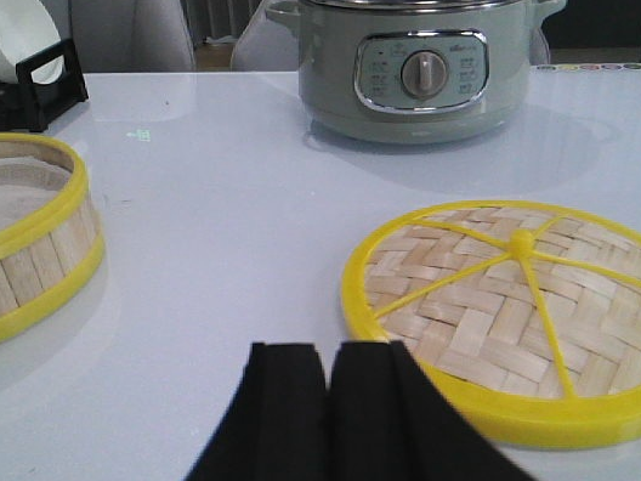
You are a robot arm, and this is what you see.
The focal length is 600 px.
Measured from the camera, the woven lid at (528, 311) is thirty-three centimetres away.
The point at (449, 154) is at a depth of fifty-nine centimetres.
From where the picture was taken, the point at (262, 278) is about forty-three centimetres away.
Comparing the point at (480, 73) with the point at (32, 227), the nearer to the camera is the point at (32, 227).
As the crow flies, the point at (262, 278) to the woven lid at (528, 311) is eighteen centimetres.
